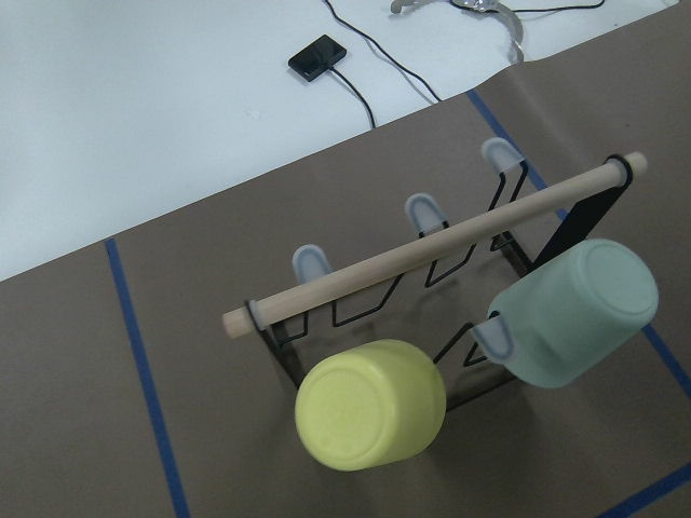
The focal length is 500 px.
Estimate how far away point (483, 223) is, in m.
0.276
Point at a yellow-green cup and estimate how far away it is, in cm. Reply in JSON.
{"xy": [370, 405], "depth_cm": 25.4}
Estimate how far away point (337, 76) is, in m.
0.699
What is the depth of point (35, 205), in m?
0.634
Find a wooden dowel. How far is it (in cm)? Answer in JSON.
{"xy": [433, 243], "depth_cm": 27.3}
